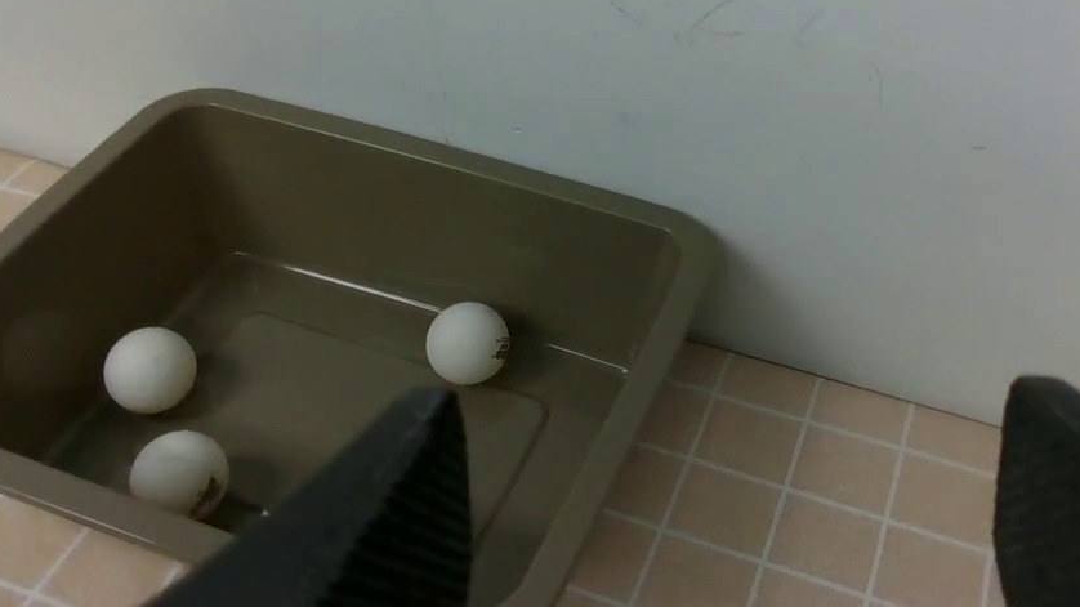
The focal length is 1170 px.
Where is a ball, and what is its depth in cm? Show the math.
Pixel: (469, 344)
Edges: (437, 373), (497, 314)
Apparent span = √((497 − 437)² + (373 − 314)²) = 84 px
Physical span ≈ 4.0 cm
Distance from the camera = focal length × physical span / apparent span = 1170 × 4.0 / 84 = 55.7 cm
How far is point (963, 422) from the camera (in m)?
0.584
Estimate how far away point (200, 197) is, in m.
0.619
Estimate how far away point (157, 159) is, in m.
0.591
